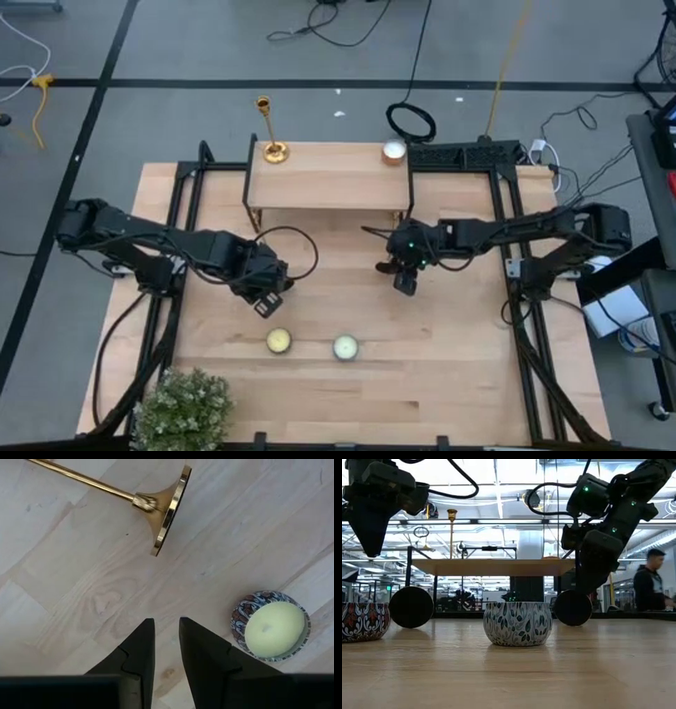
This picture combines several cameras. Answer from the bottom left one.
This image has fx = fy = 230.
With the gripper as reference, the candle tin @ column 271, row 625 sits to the right.
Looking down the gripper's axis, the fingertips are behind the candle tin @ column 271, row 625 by 7.8 centimeters.
